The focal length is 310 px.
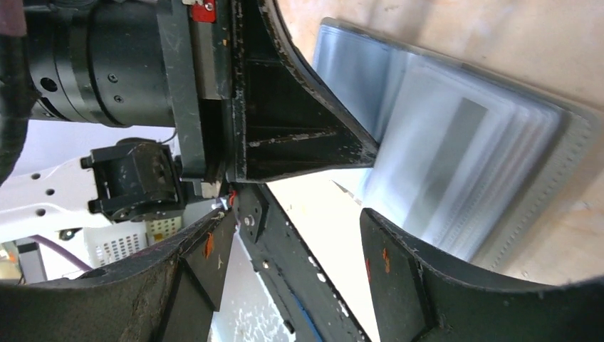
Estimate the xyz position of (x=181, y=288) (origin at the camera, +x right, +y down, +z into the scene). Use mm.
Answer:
(-35, 34, 89)

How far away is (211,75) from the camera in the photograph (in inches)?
4.52

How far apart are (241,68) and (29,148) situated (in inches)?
24.37

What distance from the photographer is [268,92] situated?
0.144m

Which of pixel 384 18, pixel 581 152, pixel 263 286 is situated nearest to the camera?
pixel 581 152

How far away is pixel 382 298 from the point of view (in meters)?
0.111

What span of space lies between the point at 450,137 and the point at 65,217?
0.335m

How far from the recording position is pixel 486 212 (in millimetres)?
126

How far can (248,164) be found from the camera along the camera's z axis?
0.527 feet

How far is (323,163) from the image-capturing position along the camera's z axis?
0.174 metres

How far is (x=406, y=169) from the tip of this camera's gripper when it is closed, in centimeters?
6.2

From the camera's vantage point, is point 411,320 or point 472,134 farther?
point 472,134

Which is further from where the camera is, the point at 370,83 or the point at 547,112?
the point at 370,83

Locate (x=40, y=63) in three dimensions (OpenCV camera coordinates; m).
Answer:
(-0.102, -0.043, 0.119)

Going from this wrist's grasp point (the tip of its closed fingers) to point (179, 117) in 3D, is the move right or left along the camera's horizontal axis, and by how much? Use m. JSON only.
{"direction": "left", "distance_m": 0.045}

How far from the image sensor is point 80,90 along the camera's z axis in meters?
0.124

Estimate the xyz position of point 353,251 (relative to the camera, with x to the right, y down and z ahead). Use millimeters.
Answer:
(38, 58, 229)

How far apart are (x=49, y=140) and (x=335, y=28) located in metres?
0.601

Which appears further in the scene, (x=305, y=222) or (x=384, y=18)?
(x=305, y=222)

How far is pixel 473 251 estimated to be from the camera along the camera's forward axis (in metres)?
0.143

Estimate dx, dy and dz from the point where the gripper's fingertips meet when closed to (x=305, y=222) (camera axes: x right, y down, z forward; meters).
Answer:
(0.007, 0.025, 0.133)

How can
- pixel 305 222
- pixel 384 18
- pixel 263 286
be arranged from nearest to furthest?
pixel 384 18, pixel 305 222, pixel 263 286

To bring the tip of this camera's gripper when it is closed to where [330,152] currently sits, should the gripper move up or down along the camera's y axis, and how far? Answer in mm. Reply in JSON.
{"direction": "up", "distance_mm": 32}

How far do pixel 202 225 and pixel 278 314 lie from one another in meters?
0.285

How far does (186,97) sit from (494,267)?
15.4 centimetres

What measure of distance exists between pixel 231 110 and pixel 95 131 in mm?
585

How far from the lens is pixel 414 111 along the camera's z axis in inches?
5.87
